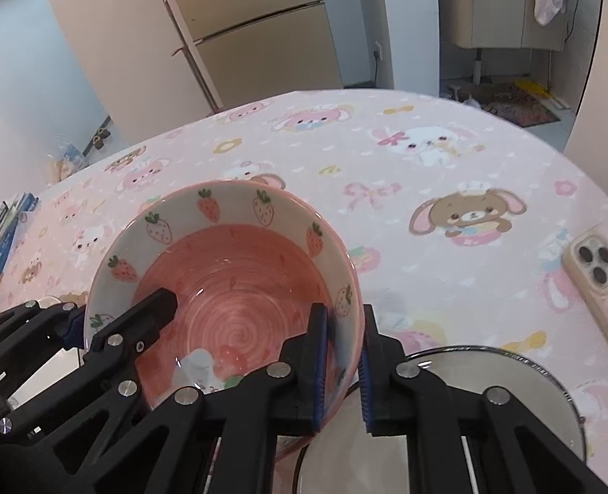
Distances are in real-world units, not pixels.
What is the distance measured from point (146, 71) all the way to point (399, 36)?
4.529 ft

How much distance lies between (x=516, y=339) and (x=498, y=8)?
1.46 m

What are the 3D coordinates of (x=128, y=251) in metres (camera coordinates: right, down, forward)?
(-0.088, 0.003, 0.130)

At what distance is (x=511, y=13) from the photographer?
30.90 inches

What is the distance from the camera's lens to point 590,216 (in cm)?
16.0

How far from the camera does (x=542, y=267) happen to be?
0.516 ft

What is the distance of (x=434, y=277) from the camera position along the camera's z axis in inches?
7.07

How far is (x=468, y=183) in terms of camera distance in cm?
21.3

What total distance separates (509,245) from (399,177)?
0.348 ft

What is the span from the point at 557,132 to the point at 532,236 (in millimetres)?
1618

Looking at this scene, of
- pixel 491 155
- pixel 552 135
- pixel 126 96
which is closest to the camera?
pixel 491 155

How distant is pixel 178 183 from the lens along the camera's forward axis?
0.32m

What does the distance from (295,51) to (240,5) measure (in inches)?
11.48

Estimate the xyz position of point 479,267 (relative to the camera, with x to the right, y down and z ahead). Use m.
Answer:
(0.116, 0.015, 0.174)

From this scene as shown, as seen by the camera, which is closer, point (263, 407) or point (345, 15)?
point (263, 407)

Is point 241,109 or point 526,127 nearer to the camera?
point 241,109

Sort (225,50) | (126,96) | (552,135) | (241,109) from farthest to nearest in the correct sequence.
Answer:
(126,96) → (552,135) → (225,50) → (241,109)

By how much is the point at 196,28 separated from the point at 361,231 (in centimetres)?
112.5

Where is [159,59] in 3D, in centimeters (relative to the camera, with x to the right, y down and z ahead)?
(-85.3, -102.9, 129.8)

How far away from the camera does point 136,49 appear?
3.972ft

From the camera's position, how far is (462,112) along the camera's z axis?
26.7cm

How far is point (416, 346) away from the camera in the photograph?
0.522 ft

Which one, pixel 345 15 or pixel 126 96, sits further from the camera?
pixel 126 96
